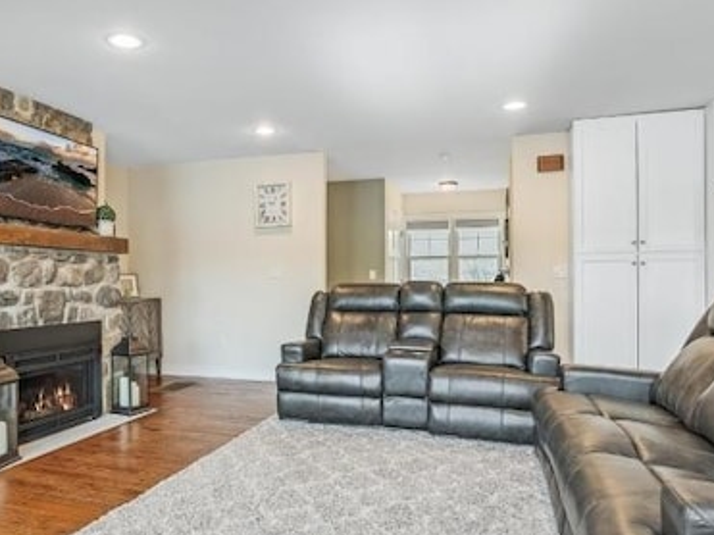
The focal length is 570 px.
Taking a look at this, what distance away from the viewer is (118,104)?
4.04m

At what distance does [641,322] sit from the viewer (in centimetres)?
489

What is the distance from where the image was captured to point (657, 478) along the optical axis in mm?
1835

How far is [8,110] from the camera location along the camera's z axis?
361 centimetres

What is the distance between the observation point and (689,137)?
4.85 m

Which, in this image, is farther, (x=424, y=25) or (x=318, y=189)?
(x=318, y=189)

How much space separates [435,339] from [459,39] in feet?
7.08

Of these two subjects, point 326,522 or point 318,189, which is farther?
point 318,189

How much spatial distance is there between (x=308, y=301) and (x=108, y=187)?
261 centimetres

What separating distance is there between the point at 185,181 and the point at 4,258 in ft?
9.94

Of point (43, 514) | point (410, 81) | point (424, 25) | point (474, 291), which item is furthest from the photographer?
point (474, 291)

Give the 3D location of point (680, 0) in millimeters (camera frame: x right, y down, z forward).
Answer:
(1439, -1214, 2942)

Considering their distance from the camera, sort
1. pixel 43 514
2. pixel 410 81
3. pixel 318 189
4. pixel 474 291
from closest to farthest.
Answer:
1. pixel 43 514
2. pixel 410 81
3. pixel 474 291
4. pixel 318 189

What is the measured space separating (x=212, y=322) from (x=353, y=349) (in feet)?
7.44

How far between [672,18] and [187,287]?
15.9ft

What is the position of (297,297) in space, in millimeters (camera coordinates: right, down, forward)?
(-651, 315, 5962)

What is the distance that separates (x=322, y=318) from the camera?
4761mm

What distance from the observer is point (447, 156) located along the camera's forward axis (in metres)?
6.42

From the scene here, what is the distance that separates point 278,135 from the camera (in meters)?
5.17

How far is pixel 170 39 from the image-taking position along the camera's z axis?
294cm

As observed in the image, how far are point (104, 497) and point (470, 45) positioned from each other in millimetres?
3031

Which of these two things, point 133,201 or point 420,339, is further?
point 133,201

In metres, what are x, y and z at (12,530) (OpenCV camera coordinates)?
(-1.46, 1.11, 2.19)
